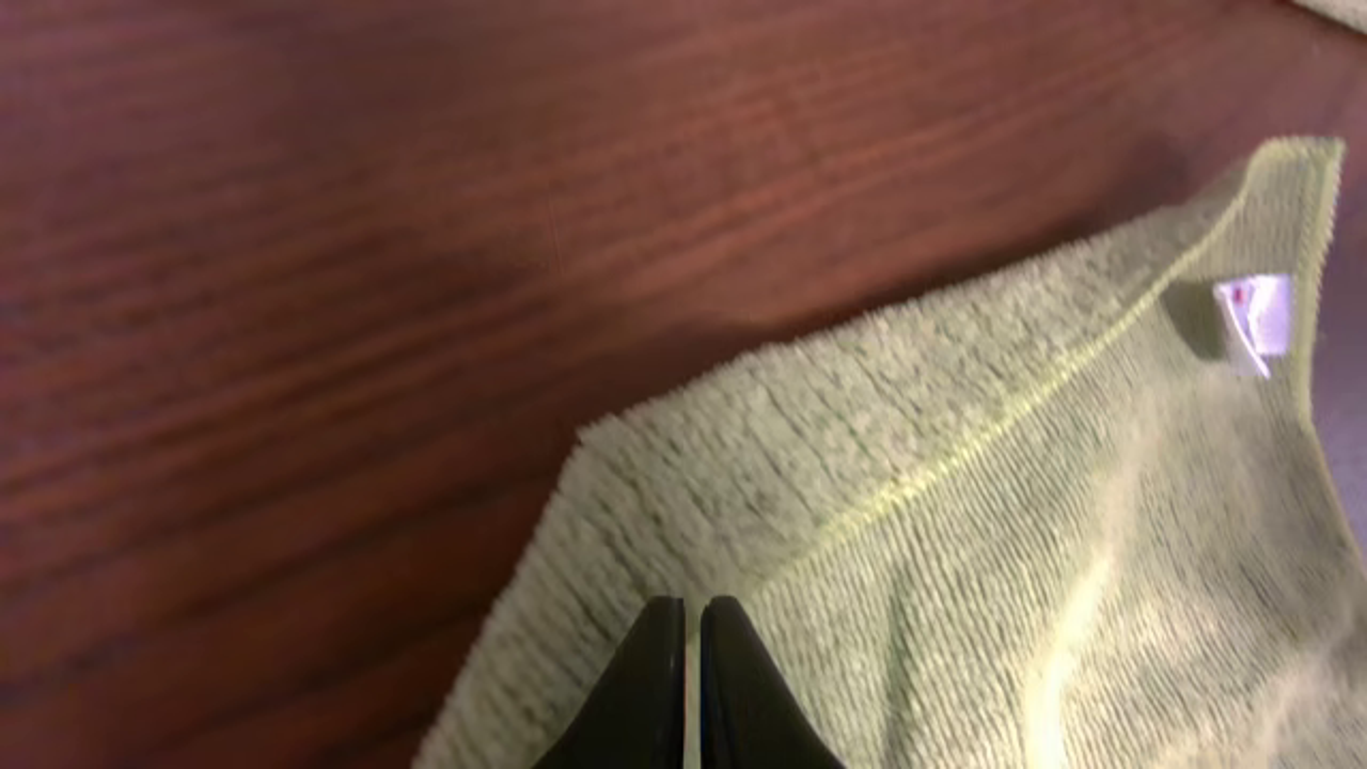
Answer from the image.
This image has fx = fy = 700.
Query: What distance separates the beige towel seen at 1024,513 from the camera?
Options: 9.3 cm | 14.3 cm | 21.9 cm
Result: 14.3 cm
